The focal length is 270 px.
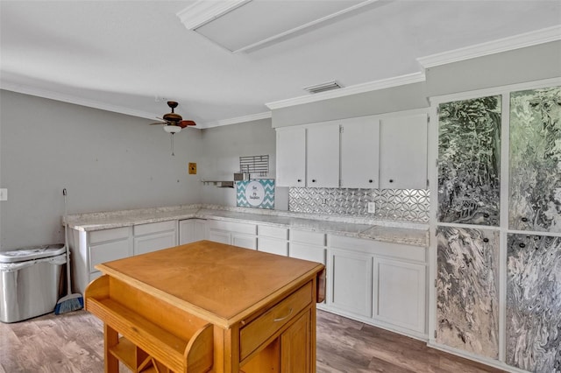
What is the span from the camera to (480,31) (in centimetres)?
183

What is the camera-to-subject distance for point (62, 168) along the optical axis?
3.29m

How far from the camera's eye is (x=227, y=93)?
3131 millimetres

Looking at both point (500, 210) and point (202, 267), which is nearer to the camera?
point (202, 267)

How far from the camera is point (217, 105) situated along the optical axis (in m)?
3.67

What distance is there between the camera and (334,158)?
10.3 feet

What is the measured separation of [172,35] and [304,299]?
1.93 metres

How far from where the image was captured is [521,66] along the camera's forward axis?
1.91 metres

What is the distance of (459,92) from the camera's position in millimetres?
2137

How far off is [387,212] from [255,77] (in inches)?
80.0

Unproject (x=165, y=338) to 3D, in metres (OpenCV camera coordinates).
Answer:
(-0.49, 0.64, 1.13)

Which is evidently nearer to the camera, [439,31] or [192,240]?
[439,31]

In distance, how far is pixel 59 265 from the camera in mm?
2930

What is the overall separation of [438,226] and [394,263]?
508mm

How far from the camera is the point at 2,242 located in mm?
2893

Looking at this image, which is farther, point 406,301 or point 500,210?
point 406,301

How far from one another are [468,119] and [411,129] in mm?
576

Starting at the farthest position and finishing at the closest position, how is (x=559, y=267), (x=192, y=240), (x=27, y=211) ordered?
1. (x=192, y=240)
2. (x=27, y=211)
3. (x=559, y=267)

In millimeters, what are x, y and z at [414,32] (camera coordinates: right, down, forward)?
(920, -1059, 1846)

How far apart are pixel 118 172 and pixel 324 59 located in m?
3.21

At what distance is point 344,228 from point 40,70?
331 cm

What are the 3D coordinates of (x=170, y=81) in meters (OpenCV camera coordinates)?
(-1.13, -1.08, 2.77)

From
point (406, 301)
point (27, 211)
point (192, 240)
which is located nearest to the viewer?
point (406, 301)
